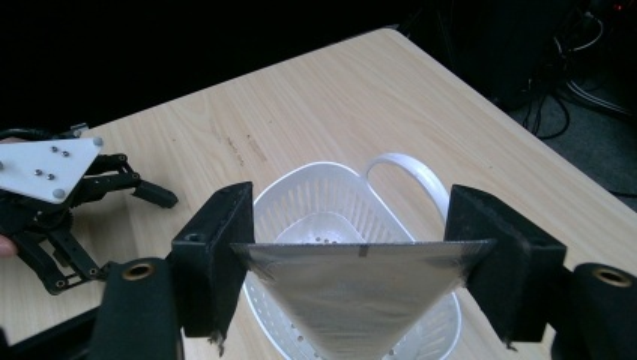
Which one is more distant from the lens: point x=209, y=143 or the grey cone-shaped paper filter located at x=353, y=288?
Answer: point x=209, y=143
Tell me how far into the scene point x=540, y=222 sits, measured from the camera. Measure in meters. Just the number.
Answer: 0.341
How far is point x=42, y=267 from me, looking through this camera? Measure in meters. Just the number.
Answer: 0.243
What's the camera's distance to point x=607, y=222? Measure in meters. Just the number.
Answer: 0.340
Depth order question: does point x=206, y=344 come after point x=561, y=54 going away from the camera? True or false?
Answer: false
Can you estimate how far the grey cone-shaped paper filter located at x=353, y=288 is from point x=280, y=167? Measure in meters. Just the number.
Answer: 0.316
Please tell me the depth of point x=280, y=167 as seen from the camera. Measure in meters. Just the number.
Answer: 0.386
